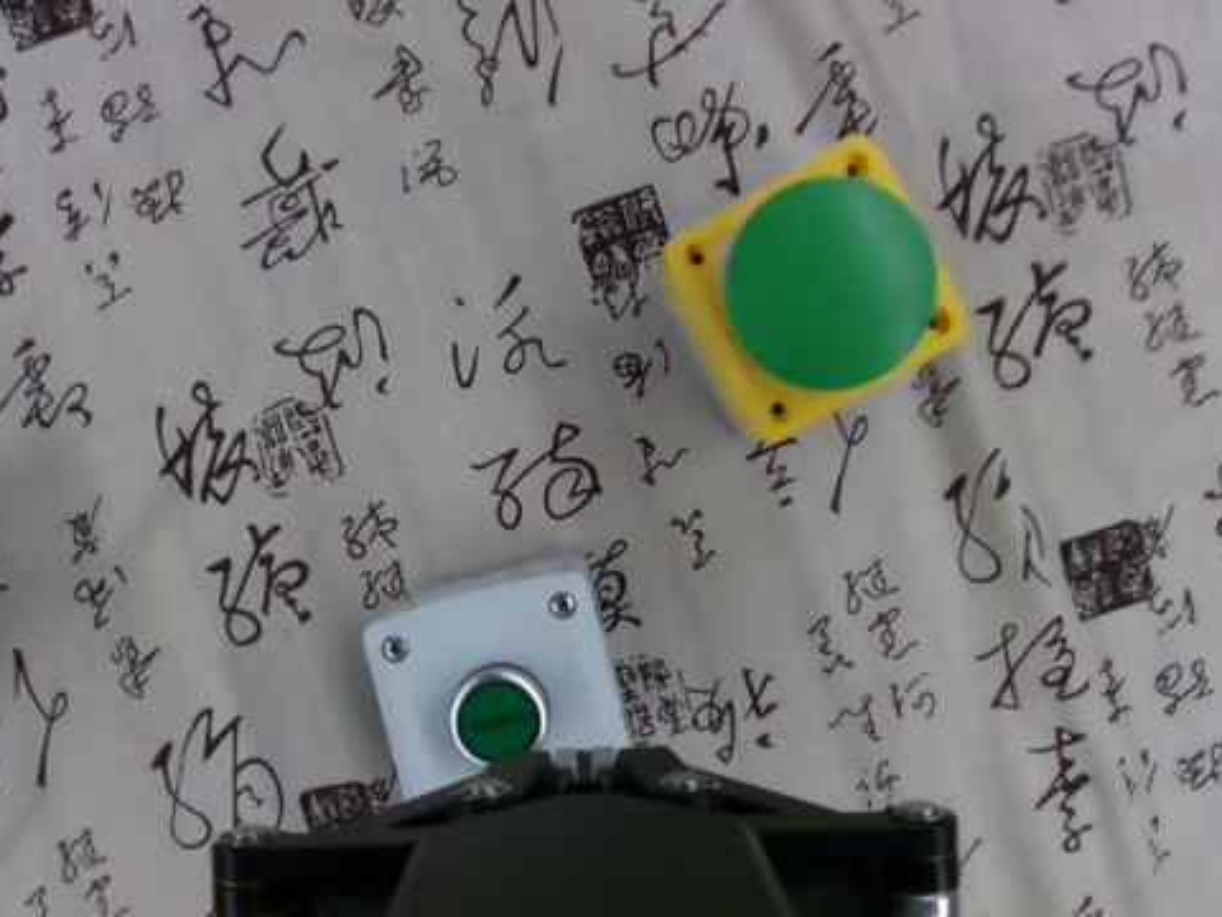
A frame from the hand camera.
(1) How wide should I open the fingers to get around the green button at (x=828, y=271)?
A: 1.0 centimetres B: 3.2 centimetres C: 1.8 centimetres D: 5.8 centimetres
Solution: D
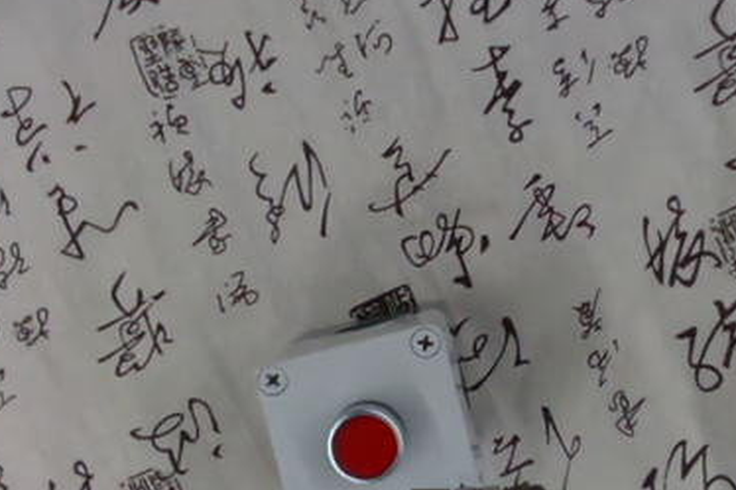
(2) How wide should I open the fingers to get around the red button?
A: 0.5 centimetres B: 2.5 centimetres C: 1.2 centimetres D: 5.5 centimetres
Solution: B
